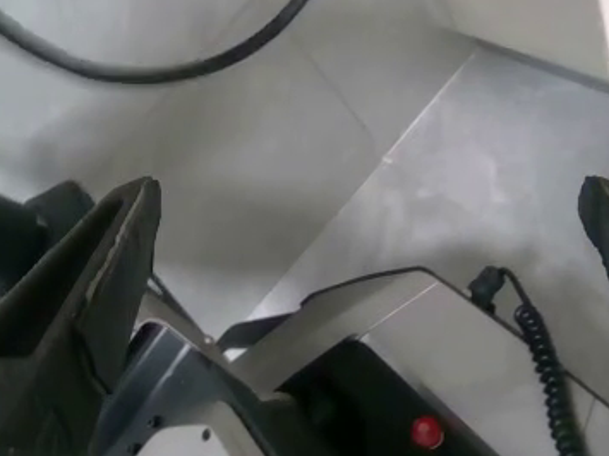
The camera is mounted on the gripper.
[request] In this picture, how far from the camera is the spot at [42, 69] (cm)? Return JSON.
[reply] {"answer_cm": 62.0}
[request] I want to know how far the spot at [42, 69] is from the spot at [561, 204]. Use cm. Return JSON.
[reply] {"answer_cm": 68.5}
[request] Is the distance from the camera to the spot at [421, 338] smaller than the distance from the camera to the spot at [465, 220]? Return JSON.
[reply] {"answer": true}
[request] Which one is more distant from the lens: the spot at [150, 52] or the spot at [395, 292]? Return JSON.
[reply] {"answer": "spot at [150, 52]"}
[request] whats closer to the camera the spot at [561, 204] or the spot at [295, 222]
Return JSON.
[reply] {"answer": "spot at [561, 204]"}
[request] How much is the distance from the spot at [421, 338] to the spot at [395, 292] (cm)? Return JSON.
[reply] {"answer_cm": 5.8}
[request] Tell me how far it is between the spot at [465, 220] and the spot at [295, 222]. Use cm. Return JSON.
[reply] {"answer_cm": 28.0}
